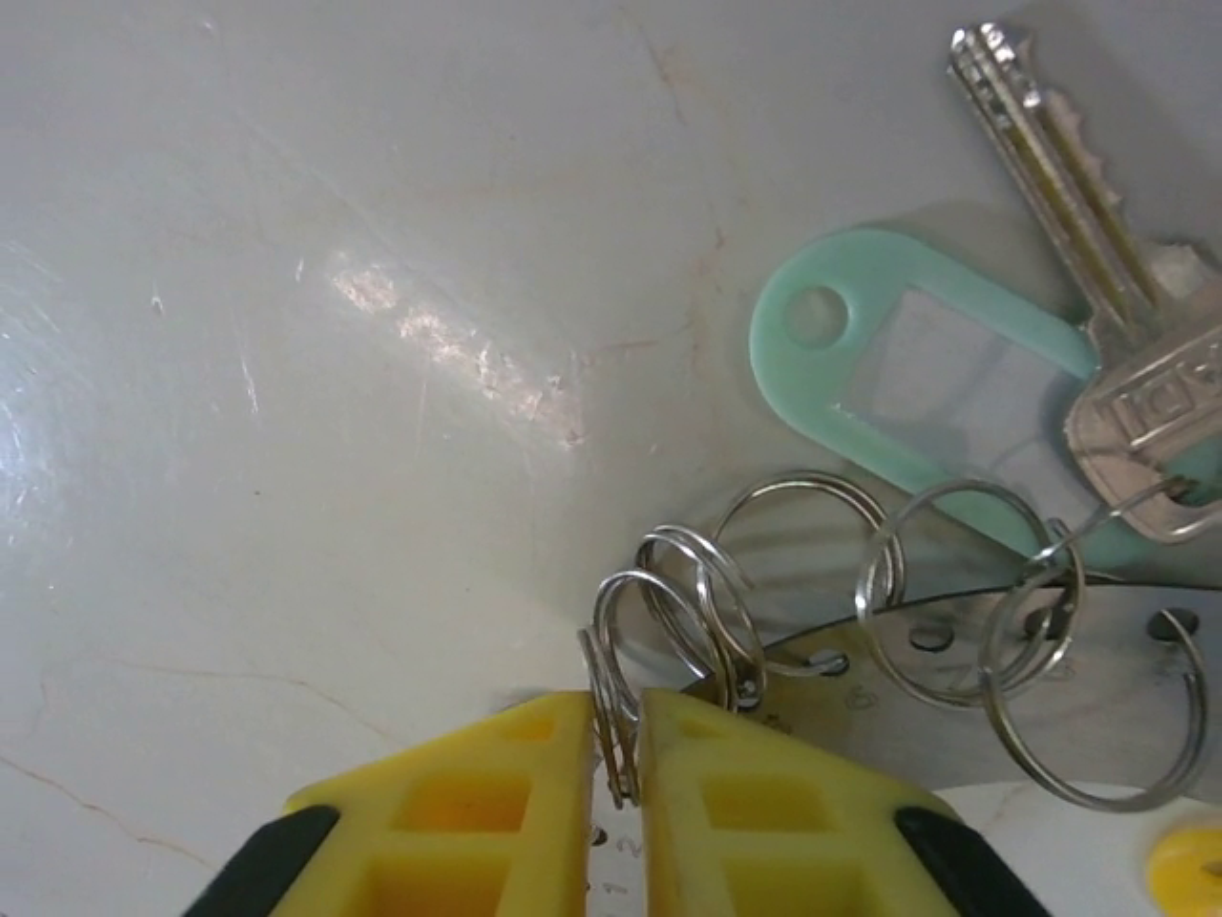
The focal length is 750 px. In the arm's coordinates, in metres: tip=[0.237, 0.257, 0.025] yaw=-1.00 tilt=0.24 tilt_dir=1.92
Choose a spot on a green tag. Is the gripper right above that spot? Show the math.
Green tag: pixel (917, 392)
Spot straight below the gripper: (637, 667)
Gap right in the picture: about 0.029 m
Gap up in the picture: about 0.043 m
Picture right, in the arm's axes = (cos(yaw), sin(yaw)) = (cos(-1.00), sin(-1.00)) = (0.540, -0.841)
Picture up, in the arm's axes = (-sin(yaw), cos(yaw)) = (0.841, 0.540)
Move = gap right * picture right + gap up * picture up = 0.029 * (0.540, -0.841) + 0.043 * (0.841, 0.540) = (0.052, -0.001) m
Target = tip + move = (0.237, 0.257) + (0.052, -0.001) = (0.289, 0.256) m
Length of the move = sqrt(0.052^2 + (-0.001)^2) = 0.052 m
Lined up (within 0.02 m)? 0.052 >= 0.02, so no
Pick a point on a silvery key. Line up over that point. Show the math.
Silvery key: pixel (1070, 182)
Spot straight below the gripper: (637, 667)
Gap right in the picture: about 0.039 m
Gap up in the picture: about 0.064 m
Picture right, in the arm's axes = (cos(yaw), sin(yaw)) = (cos(-1.00), sin(-1.00)) = (0.540, -0.841)
Picture up, in the arm's axes = (-sin(yaw), cos(yaw)) = (0.841, 0.540)
Move = gap right * picture right + gap up * picture up = 0.039 * (0.540, -0.841) + 0.064 * (0.841, 0.540) = (0.075, 0.002) m
Target = tip + move = (0.237, 0.257) + (0.075, 0.002) = (0.312, 0.259) m
Length of the move = sqrt(0.075^2 + 0.002^2) = 0.075 m
Lined up before the move (within 0.02 m)? 0.075 >= 0.02, so no
